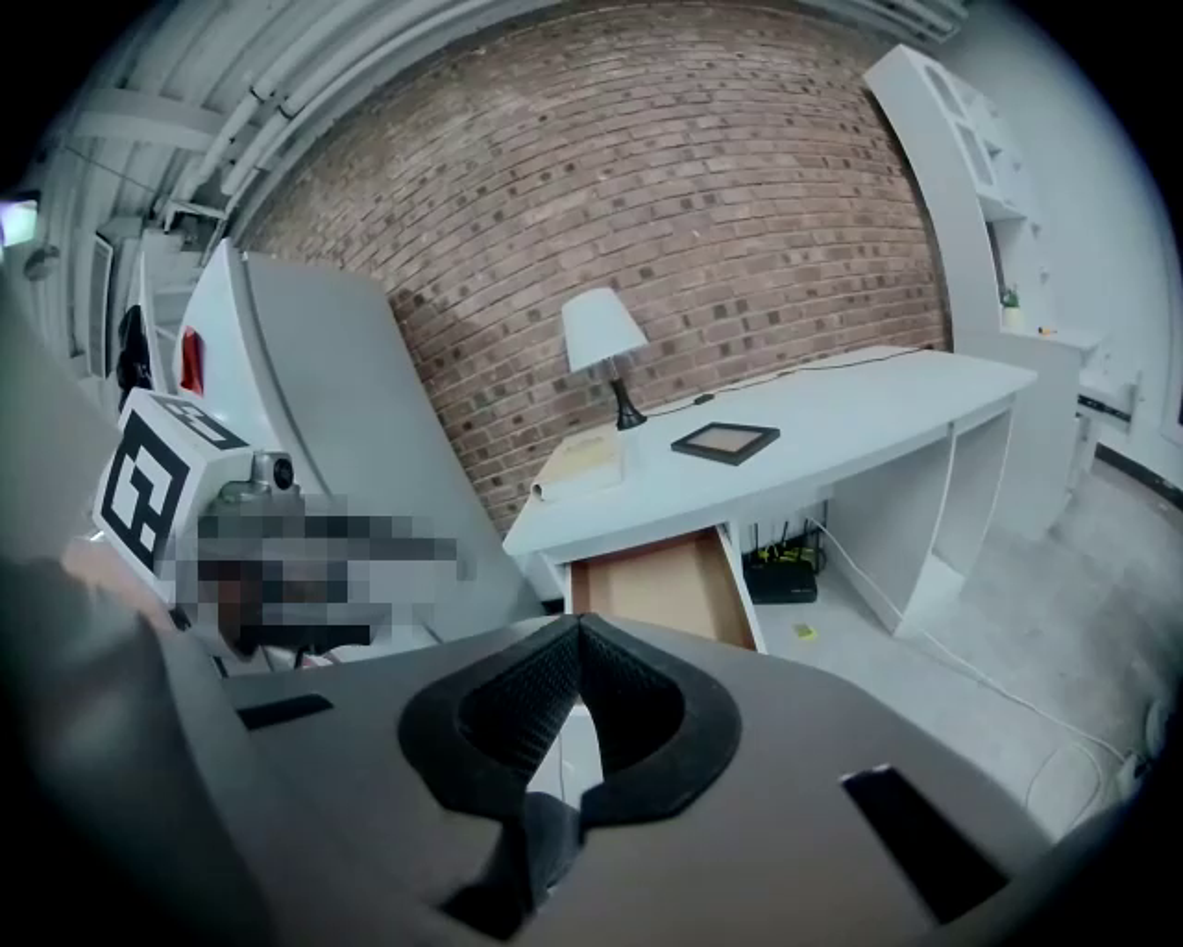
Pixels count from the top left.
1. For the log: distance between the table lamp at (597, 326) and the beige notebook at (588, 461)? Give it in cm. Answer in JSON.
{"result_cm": 35}
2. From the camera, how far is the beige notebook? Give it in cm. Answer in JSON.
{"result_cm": 49}
